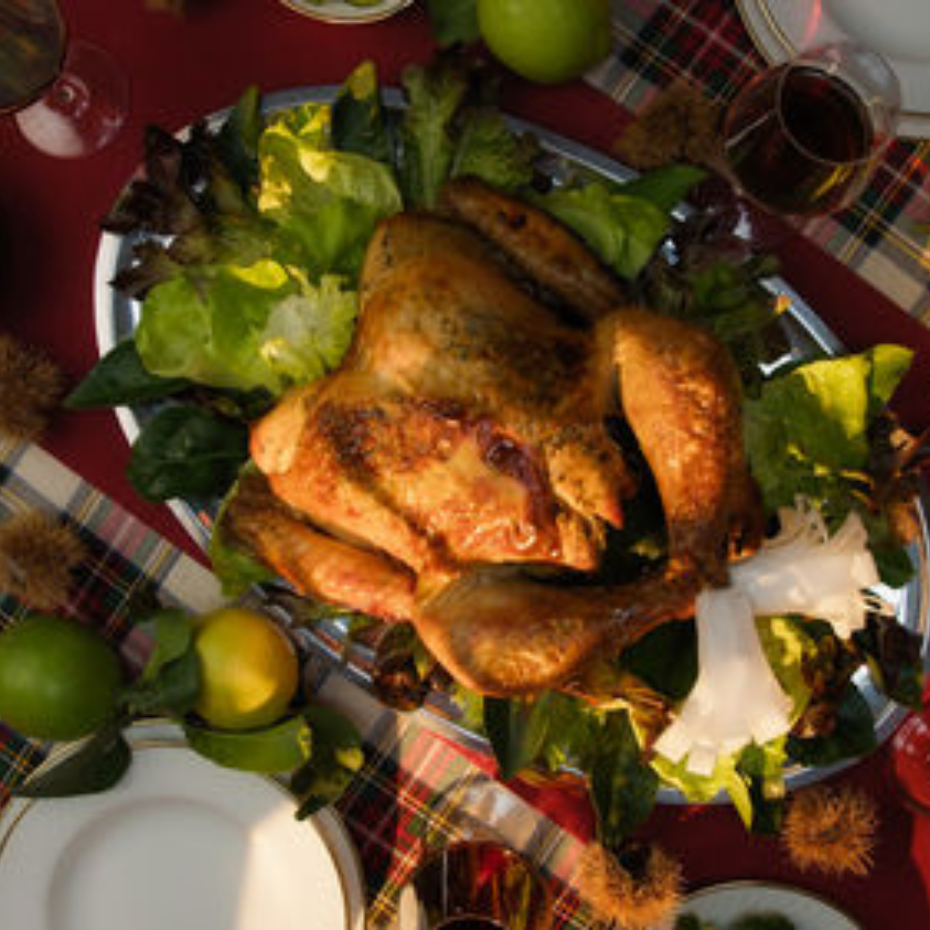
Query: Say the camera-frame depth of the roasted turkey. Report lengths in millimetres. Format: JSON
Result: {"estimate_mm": 736}
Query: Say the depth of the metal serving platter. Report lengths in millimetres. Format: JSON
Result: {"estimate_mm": 867}
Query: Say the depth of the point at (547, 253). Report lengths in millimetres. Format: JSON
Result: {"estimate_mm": 778}
